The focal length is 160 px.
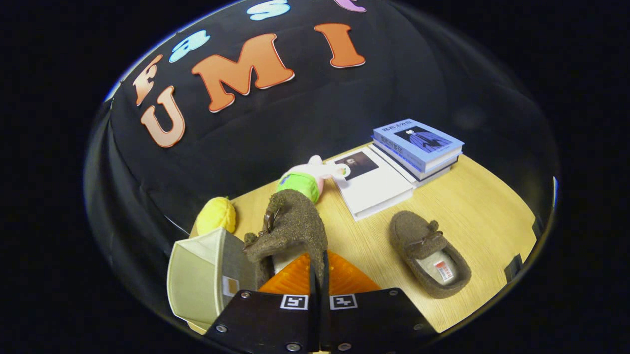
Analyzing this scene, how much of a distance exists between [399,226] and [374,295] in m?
0.222

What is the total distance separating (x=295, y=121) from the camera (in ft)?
2.011

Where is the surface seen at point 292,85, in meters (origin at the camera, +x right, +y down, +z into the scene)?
(-0.088, -0.400, 0.526)

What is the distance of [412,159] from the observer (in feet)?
1.131

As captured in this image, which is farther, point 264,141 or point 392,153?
point 264,141

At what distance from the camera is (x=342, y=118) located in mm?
635

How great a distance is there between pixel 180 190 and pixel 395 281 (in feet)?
3.389

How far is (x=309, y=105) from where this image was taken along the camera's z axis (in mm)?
585

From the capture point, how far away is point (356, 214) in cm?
35.7

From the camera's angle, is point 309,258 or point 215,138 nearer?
point 309,258

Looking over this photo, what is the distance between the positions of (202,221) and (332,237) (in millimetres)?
411

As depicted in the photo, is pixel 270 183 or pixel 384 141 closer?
pixel 384 141

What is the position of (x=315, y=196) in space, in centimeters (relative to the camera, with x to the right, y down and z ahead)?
(0.0, 5.8, 41.2)

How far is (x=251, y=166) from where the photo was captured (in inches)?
27.24

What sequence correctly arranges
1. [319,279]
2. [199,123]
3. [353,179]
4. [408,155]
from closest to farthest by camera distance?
[319,279] → [408,155] → [353,179] → [199,123]

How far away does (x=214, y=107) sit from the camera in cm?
50.6

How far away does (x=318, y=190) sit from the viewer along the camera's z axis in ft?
1.371

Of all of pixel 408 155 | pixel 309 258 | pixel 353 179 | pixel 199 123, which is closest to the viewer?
pixel 309 258

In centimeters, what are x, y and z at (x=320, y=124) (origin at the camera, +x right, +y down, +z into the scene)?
(2.2, -24.8, 63.6)

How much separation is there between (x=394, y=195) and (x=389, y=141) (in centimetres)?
18.6

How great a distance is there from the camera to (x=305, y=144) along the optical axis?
26.63 inches

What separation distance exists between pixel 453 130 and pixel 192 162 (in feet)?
4.621

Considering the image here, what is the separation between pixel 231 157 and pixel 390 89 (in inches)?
31.03
